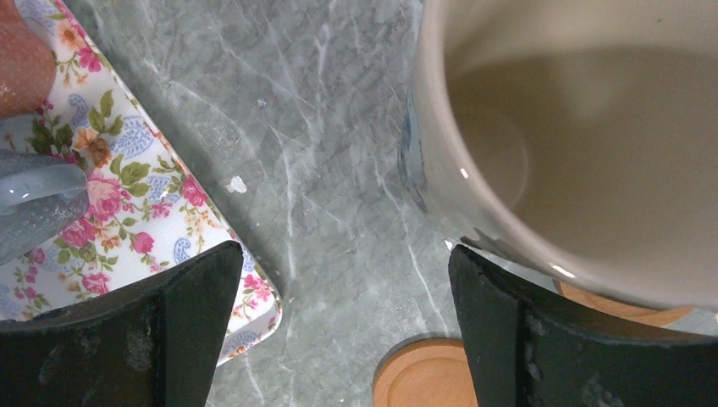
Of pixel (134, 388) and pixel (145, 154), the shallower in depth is pixel (134, 388).
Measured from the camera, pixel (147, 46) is 21.2 cm away.
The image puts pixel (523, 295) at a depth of 9.0 cm.
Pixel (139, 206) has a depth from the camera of 23.3 cm.
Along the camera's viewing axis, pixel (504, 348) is 9.2 cm out.
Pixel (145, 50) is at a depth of 21.3 cm.
